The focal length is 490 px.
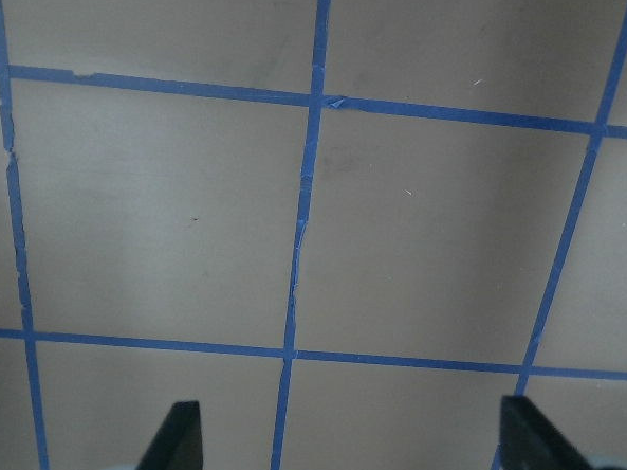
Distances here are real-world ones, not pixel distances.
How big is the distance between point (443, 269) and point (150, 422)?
1.077 ft

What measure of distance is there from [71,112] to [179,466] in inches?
13.64

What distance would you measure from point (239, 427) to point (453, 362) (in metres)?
0.225

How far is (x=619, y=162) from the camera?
0.418m

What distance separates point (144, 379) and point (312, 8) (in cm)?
36.8

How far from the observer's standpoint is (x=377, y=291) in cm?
45.3

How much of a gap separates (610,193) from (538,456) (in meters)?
0.379

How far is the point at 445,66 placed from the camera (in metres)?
0.386

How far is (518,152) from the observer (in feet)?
1.353

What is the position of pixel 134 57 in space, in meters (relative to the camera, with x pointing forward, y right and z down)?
(0.375, -0.137, -0.136)

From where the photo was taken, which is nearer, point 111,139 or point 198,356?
point 111,139

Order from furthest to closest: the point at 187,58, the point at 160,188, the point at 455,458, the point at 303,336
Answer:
the point at 455,458
the point at 303,336
the point at 160,188
the point at 187,58

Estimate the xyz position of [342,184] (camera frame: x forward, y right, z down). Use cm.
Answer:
(41.6, 2.4, -4.3)

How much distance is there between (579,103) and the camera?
1.311ft

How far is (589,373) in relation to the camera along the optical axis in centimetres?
49.3

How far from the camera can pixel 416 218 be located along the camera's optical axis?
1.409 ft

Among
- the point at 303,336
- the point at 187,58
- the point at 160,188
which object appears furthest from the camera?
the point at 303,336

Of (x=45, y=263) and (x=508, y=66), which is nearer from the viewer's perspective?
(x=508, y=66)

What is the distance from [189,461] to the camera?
13.2cm

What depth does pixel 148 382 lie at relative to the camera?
0.479 meters

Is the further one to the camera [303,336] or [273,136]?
[303,336]

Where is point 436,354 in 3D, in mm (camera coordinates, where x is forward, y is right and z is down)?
(479, 119, 116)

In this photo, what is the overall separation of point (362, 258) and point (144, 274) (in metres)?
0.196
